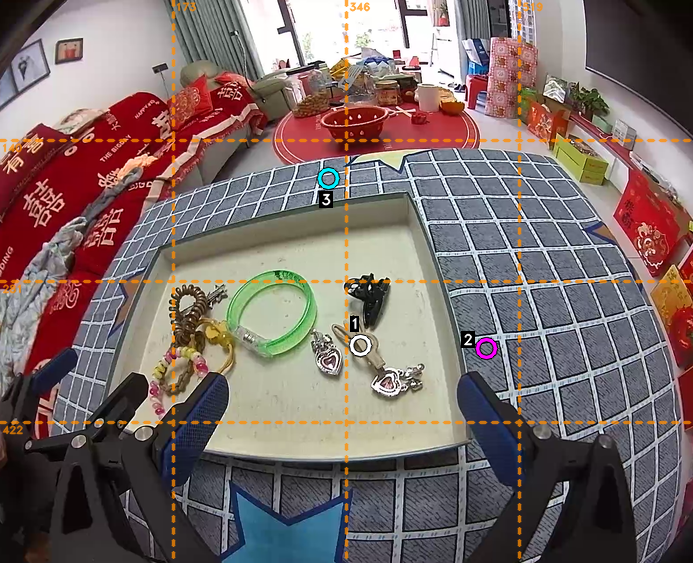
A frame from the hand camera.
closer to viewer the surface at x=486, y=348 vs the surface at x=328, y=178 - the surface at x=486, y=348
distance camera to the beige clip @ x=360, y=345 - 180 millimetres
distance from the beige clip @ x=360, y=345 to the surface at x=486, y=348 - 89 millimetres
